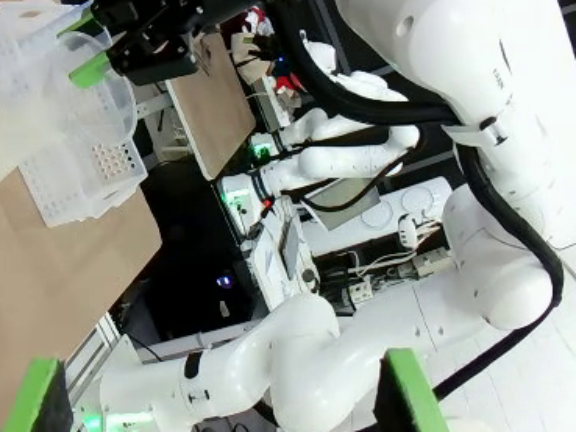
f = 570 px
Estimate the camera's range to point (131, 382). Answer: Estimated at 85.5 centimeters.
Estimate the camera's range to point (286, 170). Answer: Estimated at 194.6 centimeters.
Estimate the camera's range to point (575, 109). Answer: Estimated at 438.4 centimeters.
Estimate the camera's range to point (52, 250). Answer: Estimated at 65.9 centimeters.
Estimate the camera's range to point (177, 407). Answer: Estimated at 83.7 centimeters.
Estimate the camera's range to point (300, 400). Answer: Estimated at 73.5 centimeters.
